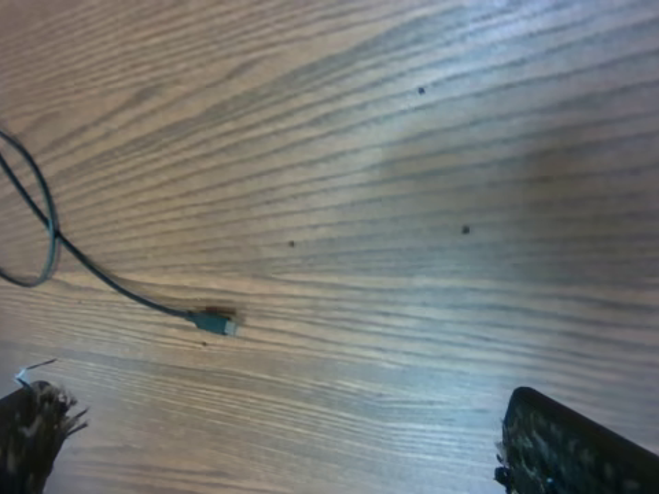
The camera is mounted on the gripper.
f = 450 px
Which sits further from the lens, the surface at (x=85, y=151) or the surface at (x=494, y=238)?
The surface at (x=85, y=151) is more distant.

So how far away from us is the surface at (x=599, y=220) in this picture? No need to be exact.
That's 195 mm.

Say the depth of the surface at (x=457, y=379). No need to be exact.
Its depth is about 241 mm.

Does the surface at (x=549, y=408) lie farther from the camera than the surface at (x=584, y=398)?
no

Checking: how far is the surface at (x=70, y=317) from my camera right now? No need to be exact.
About 356 mm from the camera.

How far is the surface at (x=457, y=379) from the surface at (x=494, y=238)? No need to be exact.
Best guess: 80 mm.

